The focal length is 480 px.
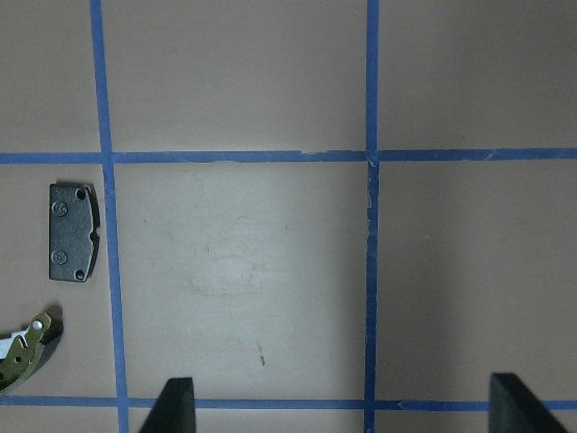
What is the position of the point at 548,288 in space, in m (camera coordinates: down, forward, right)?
(0.066, 0.439, 0.239)

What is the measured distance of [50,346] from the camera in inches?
18.19

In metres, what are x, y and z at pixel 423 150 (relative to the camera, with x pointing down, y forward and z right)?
(-0.058, 0.426, 0.120)

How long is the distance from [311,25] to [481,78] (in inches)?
6.07

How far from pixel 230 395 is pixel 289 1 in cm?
36.9

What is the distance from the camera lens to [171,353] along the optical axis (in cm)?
47.0

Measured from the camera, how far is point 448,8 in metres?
0.406

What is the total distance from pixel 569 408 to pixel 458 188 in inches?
9.49

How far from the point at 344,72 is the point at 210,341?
0.914 feet

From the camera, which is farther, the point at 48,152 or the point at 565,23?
the point at 48,152

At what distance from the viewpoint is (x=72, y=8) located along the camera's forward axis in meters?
0.424

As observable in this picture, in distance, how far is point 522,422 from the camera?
0.123m

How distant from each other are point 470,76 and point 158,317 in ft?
1.179

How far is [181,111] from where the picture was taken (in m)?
0.433

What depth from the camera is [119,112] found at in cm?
43.6

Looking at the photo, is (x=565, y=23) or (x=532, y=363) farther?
(x=532, y=363)

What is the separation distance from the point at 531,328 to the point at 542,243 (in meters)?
0.081

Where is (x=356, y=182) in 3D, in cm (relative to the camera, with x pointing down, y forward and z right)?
(-3.1, 43.4, 6.1)

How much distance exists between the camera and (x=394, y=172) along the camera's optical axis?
43.1cm

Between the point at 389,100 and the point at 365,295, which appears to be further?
the point at 365,295

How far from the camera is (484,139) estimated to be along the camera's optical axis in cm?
42.1
